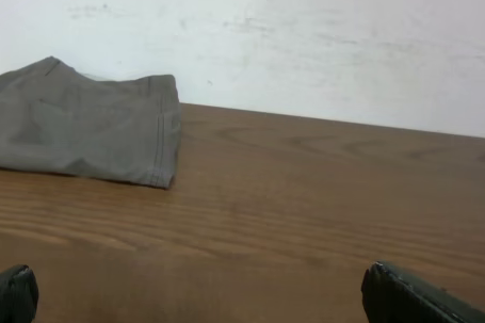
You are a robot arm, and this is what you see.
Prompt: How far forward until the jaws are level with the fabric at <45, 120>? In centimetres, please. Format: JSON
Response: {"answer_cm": 33.6}

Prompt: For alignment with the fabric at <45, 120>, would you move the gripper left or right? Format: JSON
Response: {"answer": "left"}

